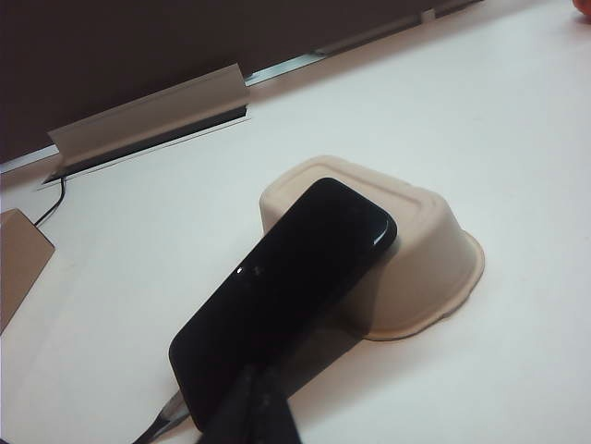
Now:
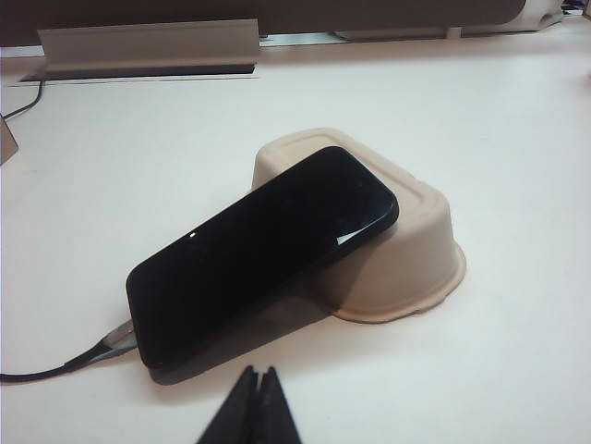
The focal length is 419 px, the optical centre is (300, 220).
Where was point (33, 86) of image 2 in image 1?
[56, 185]
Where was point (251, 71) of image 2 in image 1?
[244, 113]
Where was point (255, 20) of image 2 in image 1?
[236, 65]
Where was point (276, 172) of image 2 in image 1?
[279, 215]
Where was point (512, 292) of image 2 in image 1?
[537, 271]
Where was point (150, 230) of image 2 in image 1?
[182, 296]
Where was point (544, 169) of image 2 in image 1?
[545, 133]
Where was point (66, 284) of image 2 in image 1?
[120, 367]
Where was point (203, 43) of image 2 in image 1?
[195, 99]
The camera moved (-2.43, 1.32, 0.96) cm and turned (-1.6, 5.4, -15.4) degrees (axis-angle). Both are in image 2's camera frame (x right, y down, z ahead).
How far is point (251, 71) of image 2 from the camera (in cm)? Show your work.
Match in image 1: (244, 113)
Lens distortion: small
Without the rotation = (244, 113) rotated by (1.6, -5.4, 15.4) degrees = (236, 82)
Disparity in x = 236 - 251 = -15 px
Pixels from centre = 236 - 300 = -64 px
Depth = (focal length × move right - pixels from centre × move ahead) / disparity = (419 × (-2.43) - (-64) × 0.96) / (-15) = (-1018.17 - (-61.44)) / (-15) = -956.73 / (-15) = 63.8 cm
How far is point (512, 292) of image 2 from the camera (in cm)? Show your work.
Match in image 1: (537, 271)
Lens distortion: small
Without the rotation = (537, 271) rotated by (1.6, -5.4, 15.4) degrees = (468, 310)
Disparity in x = 468 - 512 = -44 px
Pixels from centre = 468 - 300 = 168 px
Depth = (focal length × move right - pixels from centre × move ahead) / disparity = (419 × (-2.43) - 168 × 0.96) / (-44) = (-1018.17 - 161.28) / (-44) = -1179.45 / (-44) = 26.8 cm
